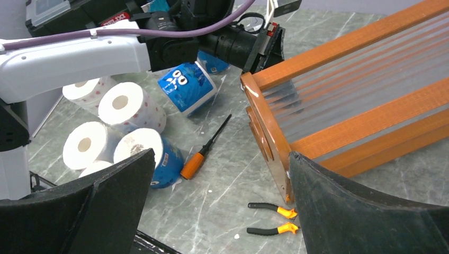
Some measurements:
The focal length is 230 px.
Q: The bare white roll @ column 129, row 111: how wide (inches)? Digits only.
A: 4.1
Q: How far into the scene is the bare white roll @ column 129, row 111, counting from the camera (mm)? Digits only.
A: 494
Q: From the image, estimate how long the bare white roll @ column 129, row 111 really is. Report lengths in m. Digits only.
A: 0.155
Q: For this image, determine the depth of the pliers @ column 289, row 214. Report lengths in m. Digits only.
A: 0.432
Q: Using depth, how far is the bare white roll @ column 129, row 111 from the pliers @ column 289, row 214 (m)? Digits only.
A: 0.388
